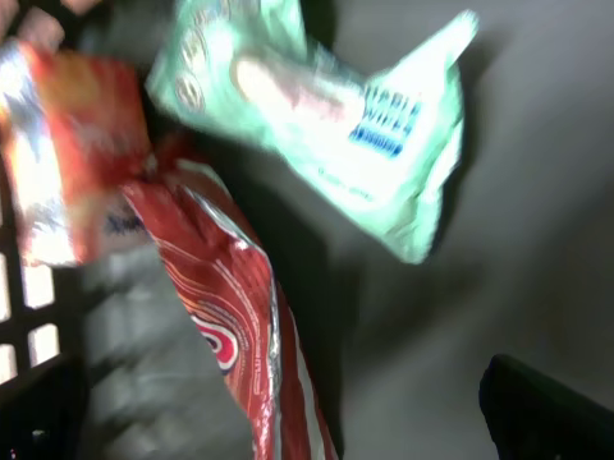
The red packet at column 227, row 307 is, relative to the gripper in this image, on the left.
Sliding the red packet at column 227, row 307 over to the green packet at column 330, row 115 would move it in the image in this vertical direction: up.
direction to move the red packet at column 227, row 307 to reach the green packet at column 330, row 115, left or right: right
